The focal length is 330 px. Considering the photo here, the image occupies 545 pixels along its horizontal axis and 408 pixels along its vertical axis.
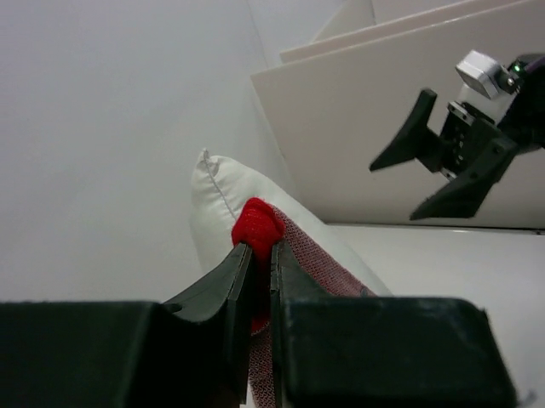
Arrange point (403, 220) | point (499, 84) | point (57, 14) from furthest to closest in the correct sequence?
point (403, 220)
point (57, 14)
point (499, 84)

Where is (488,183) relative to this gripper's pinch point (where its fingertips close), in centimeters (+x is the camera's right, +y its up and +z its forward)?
(23.5, 4.4, 20.4)

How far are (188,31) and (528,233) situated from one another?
998mm

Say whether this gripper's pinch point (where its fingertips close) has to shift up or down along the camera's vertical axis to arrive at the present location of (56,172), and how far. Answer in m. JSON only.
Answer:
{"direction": "up", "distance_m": 0.075}

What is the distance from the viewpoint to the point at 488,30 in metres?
0.67

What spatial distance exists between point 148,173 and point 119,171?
0.213ft

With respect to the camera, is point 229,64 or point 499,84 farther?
point 229,64

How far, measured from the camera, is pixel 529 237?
844 mm

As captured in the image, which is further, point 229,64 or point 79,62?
point 229,64

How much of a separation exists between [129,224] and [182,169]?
7.09 inches

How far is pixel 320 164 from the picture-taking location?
1.08 meters

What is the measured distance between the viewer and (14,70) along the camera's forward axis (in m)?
0.48

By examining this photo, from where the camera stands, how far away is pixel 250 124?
97.6 centimetres

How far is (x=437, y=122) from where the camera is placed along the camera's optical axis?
83.7 cm

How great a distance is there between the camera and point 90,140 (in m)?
0.57

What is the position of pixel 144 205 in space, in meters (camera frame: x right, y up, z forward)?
(-0.261, 0.007, 0.664)

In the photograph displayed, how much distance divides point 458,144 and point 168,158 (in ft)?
1.82

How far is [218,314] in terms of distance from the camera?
2.57 inches

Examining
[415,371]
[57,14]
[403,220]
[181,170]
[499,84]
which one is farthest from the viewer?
[403,220]

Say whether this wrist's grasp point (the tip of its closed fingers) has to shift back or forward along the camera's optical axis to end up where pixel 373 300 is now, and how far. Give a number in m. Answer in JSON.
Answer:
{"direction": "back", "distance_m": 0.114}

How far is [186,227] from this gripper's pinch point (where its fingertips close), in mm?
639

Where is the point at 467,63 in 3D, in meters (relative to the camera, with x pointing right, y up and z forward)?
(0.204, 0.154, 0.347)

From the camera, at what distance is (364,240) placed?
103.0cm

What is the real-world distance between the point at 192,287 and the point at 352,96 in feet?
2.93

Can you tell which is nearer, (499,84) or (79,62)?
(499,84)

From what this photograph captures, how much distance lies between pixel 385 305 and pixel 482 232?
103.6 cm

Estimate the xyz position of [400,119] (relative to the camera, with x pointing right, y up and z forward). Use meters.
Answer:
(0.332, 0.236, 0.875)
